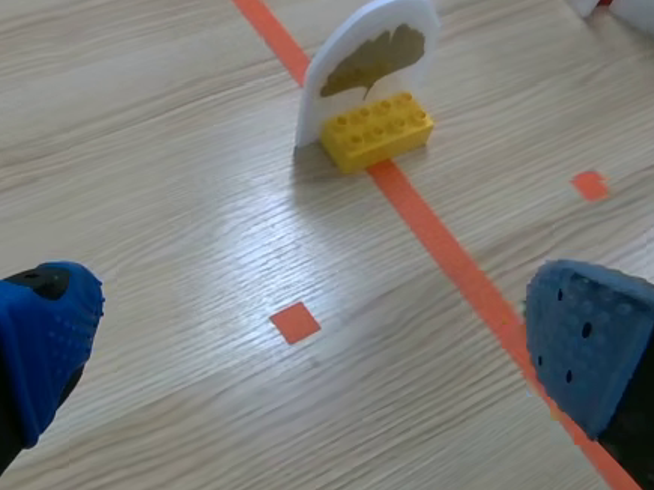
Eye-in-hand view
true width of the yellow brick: 3.5 centimeters
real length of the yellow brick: 6.8 centimeters
